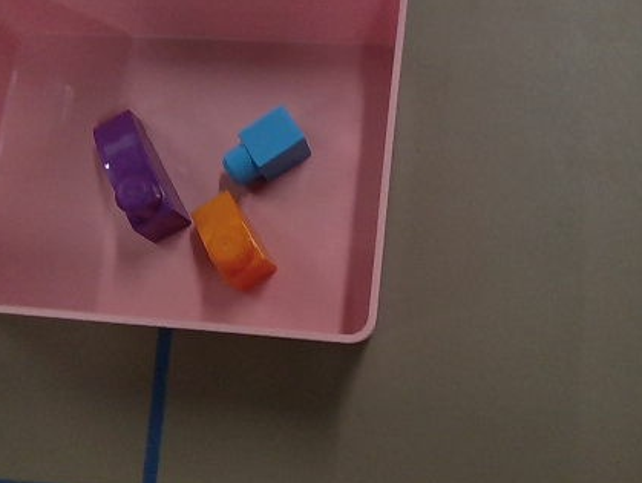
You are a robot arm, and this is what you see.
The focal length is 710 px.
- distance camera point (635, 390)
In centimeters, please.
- About 44.6 centimeters.
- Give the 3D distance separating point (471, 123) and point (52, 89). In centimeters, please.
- About 32.1 centimeters.
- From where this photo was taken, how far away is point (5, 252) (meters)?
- About 0.534 meters.
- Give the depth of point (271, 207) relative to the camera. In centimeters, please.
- About 51.2 centimeters.
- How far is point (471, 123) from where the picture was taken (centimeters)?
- About 50.4 centimeters.
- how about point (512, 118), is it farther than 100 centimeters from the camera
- No.
